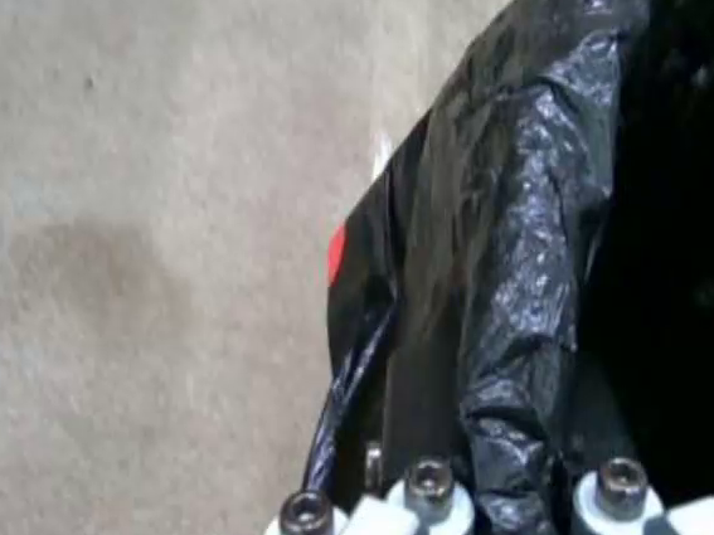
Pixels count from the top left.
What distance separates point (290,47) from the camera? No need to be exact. Around 20 inches.
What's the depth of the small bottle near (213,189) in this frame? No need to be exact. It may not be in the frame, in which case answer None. None
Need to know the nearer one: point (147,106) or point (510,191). Point (510,191).
